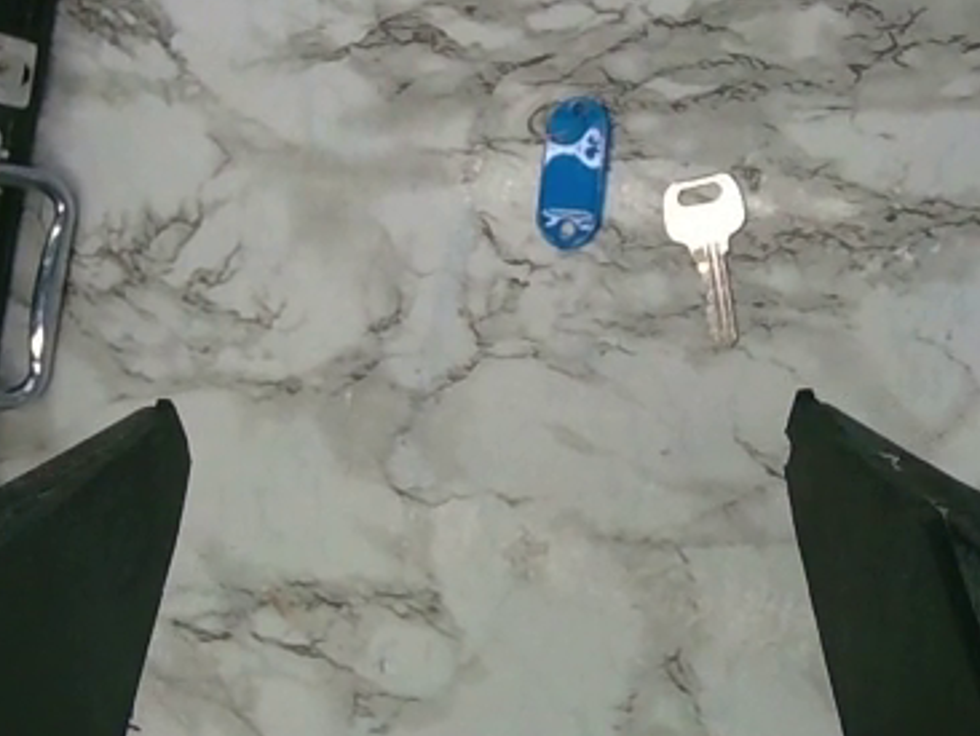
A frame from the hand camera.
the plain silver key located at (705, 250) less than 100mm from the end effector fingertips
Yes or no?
No
